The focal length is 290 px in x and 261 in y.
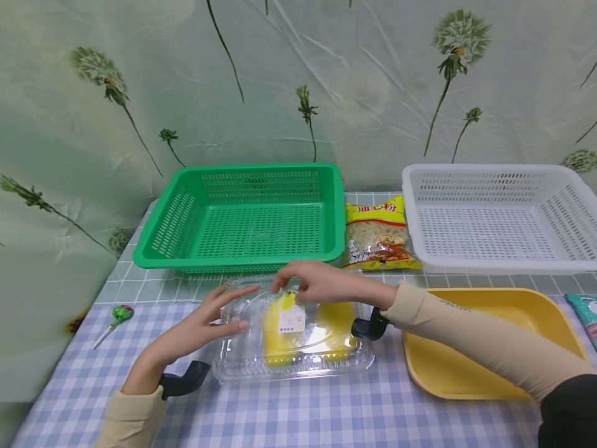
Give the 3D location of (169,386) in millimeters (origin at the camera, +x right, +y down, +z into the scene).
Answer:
(-157, 221, 381)

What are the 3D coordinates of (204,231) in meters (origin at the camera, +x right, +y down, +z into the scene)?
(-0.199, 0.017, 0.656)

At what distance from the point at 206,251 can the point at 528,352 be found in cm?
55.6

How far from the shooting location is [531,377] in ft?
0.838

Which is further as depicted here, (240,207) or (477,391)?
(240,207)

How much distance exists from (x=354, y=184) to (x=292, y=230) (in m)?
0.211

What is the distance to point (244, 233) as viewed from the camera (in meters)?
0.648

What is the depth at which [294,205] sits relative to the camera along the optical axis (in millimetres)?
685

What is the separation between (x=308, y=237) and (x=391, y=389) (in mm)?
334

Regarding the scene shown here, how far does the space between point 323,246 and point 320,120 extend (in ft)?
0.906

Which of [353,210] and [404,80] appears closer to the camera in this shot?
[404,80]

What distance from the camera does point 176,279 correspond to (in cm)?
59.4

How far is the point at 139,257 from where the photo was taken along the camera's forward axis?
0.515 meters

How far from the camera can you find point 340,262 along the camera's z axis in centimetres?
55.6

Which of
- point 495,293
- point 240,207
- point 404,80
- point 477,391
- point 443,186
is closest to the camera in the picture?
point 477,391

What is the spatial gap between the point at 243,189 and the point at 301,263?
0.417 meters

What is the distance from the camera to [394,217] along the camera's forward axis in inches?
22.37

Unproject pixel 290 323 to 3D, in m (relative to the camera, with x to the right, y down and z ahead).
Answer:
(-0.011, 0.158, 0.423)

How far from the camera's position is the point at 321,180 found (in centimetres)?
63.1

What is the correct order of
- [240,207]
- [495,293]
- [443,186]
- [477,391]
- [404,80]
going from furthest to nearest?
[240,207] → [443,186] → [404,80] → [495,293] → [477,391]

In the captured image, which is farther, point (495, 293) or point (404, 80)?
point (404, 80)

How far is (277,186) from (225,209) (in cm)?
14.6

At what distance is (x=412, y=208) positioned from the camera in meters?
0.518
